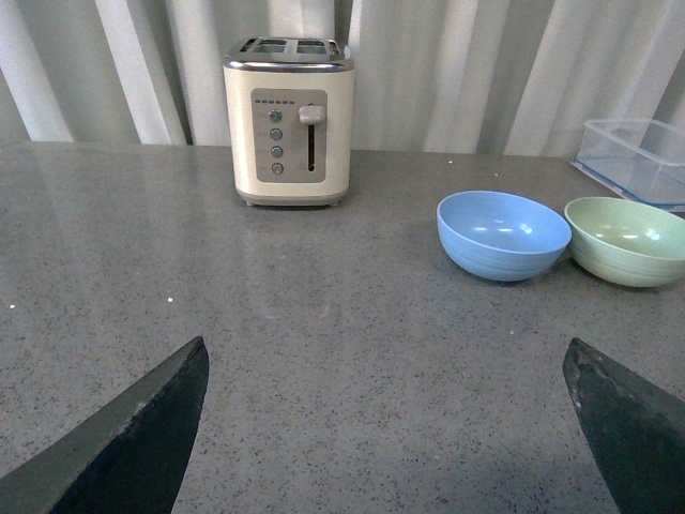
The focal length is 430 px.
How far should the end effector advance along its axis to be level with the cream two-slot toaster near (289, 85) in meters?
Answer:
Approximately 0.420m.
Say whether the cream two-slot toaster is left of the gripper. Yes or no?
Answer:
Yes.
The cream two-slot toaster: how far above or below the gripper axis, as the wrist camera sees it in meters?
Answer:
Up: 0.006m.
